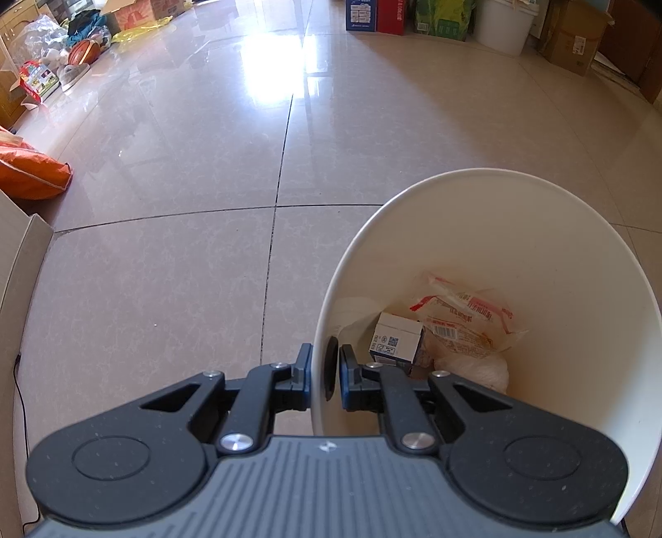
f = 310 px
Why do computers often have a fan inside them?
A fan moves heat away from parts like the processor so they don't overheat.
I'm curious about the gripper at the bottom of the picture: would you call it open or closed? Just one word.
Closed
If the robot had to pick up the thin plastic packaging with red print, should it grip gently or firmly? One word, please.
Gently
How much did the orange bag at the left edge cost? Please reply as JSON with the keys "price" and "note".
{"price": null, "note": "The photo can't show what the orange bag cost."}
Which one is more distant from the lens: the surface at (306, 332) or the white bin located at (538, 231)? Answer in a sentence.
From the camera's viewpoint, the farther of the surface at (306, 332) and the white bin located at (538, 231) is the surface at (306, 332).
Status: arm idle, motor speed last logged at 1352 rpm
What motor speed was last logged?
The last logged motor speed was 1352 rpm.
